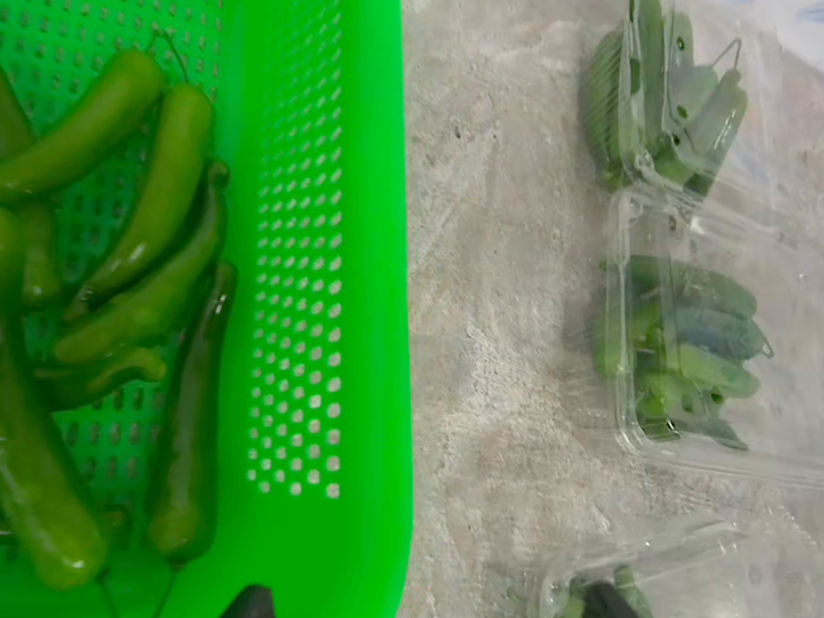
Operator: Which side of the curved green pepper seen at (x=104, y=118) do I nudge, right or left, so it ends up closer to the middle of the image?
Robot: left
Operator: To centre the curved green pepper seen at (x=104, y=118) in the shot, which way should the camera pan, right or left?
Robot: left
